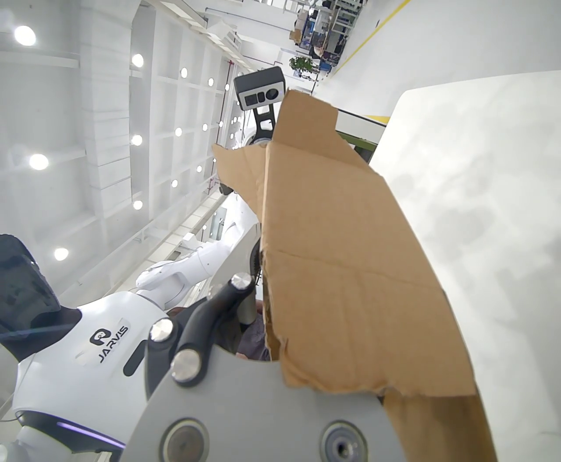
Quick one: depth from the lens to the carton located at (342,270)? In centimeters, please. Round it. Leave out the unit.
7
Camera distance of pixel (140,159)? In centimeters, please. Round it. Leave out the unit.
488
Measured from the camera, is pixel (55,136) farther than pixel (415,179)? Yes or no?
Yes
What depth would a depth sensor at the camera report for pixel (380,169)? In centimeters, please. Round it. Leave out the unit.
55
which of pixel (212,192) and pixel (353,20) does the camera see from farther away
pixel (212,192)
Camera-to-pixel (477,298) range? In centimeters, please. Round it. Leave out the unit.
23
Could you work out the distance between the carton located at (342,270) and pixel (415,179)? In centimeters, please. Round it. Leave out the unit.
44
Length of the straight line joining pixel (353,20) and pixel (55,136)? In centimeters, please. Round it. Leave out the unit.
584
